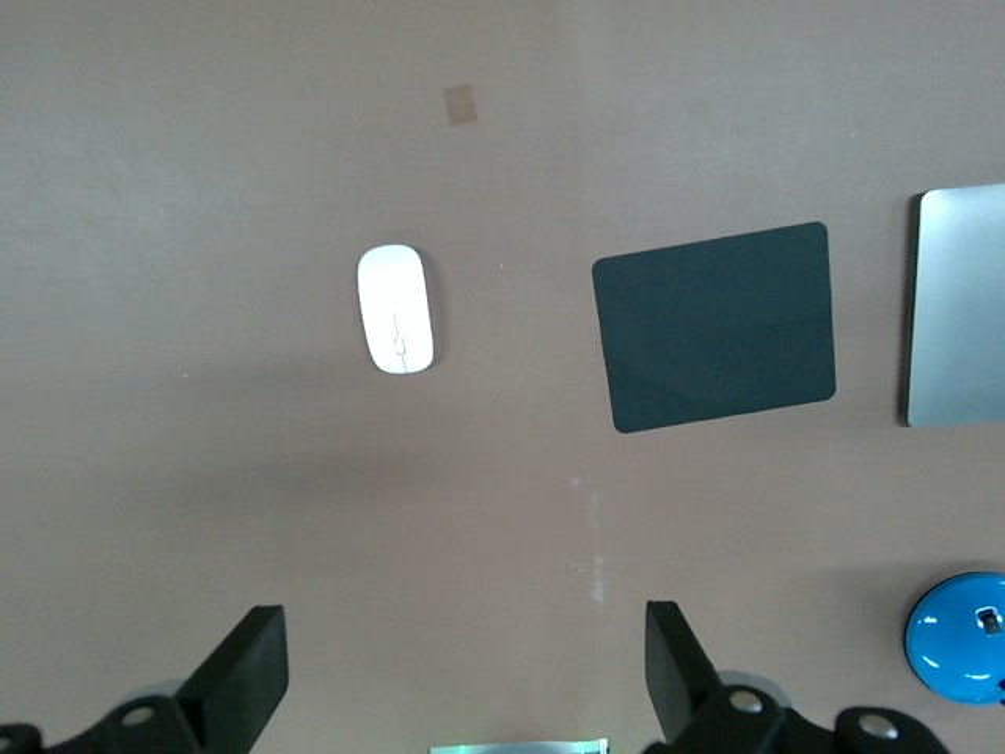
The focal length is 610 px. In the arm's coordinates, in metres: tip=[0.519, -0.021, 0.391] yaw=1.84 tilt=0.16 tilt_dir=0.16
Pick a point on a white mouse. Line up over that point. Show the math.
White mouse: at (393, 278)
Spot straight below the gripper: (503, 345)
Offset right in the picture ~ -0.093 m
Offset up in the picture ~ 0.062 m
Picture right, in the arm's axes = (cos(yaw), sin(yaw)) = (cos(1.84), sin(1.84)) = (-0.266, 0.964)
Picture up, in the arm's axes = (-sin(yaw), cos(yaw)) = (-0.964, -0.266)
Move = offset right * picture right + offset up * picture up = -0.093 * (-0.266, 0.964) + 0.062 * (-0.964, -0.266) = (-0.035, -0.106) m
Target = tip + move = (0.519, -0.021) + (-0.035, -0.106) = (0.484, -0.127) m
Distance to move = sqrt((-0.035)**2 + (-0.106)**2) = 0.112 m
Lined up before the move (within 0.02 m)? 0.112 >= 0.02, so no
